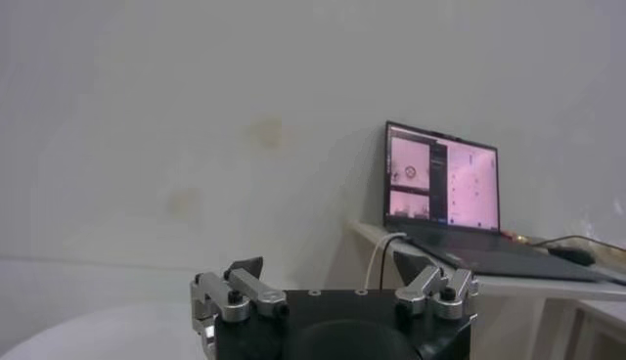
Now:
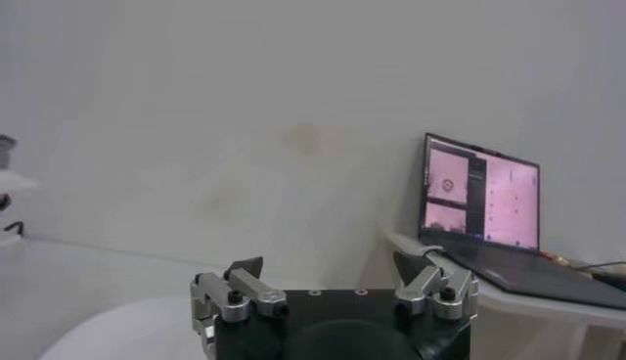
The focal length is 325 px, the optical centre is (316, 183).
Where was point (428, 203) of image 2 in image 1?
[392, 191]
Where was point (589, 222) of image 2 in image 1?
[544, 200]
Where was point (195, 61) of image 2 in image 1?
[139, 55]
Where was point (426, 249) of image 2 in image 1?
[390, 237]
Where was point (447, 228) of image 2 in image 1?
[411, 214]
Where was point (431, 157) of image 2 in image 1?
[393, 145]
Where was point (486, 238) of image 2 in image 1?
[449, 222]
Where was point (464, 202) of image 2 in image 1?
[427, 188]
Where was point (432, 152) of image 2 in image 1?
[393, 140]
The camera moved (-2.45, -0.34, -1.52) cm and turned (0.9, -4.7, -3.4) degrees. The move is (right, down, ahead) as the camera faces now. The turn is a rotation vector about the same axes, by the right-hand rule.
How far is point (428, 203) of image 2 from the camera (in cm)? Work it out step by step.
Match in image 1: (392, 191)
Lens distortion: small
Corrected for the turn = (392, 191) rotated by (-0.9, 4.7, 3.4) degrees = (420, 202)
Disparity in x = 420 - 428 = -8 px, too small to triangulate
Depth: about 75.4 cm
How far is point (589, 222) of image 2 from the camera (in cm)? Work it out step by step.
Match in image 1: (544, 200)
Lens distortion: small
Corrected for the turn = (544, 200) rotated by (-0.9, 4.7, 3.4) degrees = (585, 222)
Disparity in x = 585 - 589 = -4 px, too small to triangulate
Depth: about 99.1 cm
